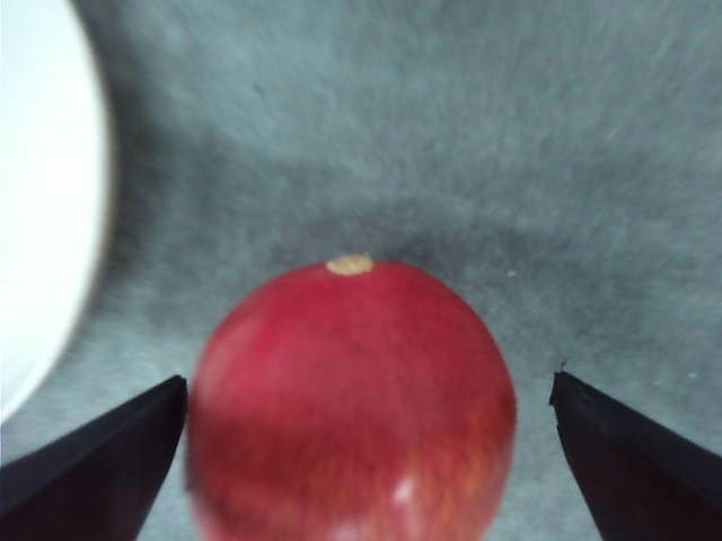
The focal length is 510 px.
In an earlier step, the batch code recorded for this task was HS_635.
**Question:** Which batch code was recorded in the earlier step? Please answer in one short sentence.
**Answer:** The recorded batch code was HS_635.

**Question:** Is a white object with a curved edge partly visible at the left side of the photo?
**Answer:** Yes, a white object with a curved edge is partly visible at the left side.

**Question:** For this image, determine the depth of the spot at [431, 70]. Tell me briefly.
**Answer:** The spot at [431, 70] sits about 15.5 centimeters away.

**Question:** Can you tell how far the pomegranate at pixel [351, 401] is from the camera? Tell me briefly.
**Answer:** Looks like 9.3 centimeters.

**Question:** What's the distance from my viewpoint to the spot at [309, 317]? Tell me briefly.
**Answer:** Its depth is about 10.5 centimeters.

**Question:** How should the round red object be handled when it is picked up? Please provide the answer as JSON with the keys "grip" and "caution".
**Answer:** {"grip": "Close the fingers evenly on opposite sides of the object", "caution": "Apply gentle force, as the smooth, rounded surface may slip or be damaged"}

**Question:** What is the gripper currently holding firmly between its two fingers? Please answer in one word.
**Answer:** Nothing

**Question:** Tell me how far into the scene the spot at [227, 478] sits, measured from the camera. Tell me briefly.
**Answer:** 9.4 centimeters, roughly.

